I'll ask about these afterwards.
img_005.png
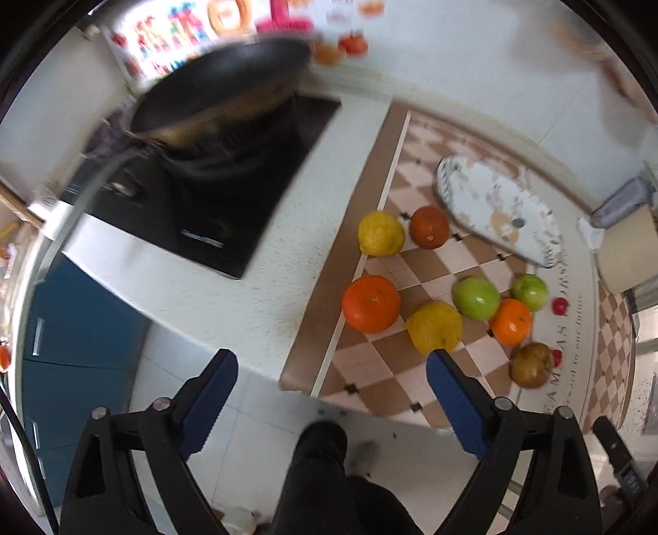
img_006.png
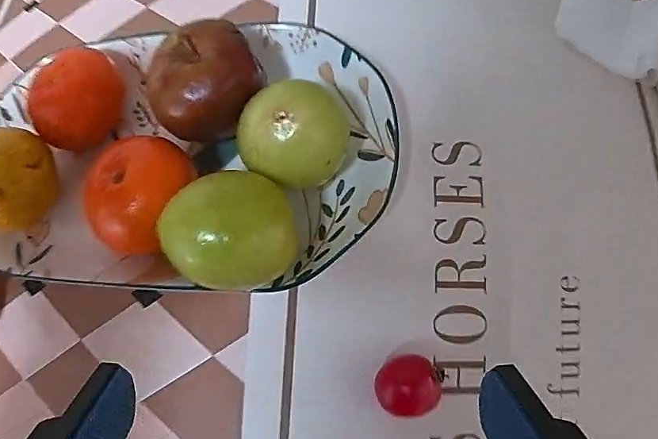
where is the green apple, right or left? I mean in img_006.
Left.

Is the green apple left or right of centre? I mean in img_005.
Right.

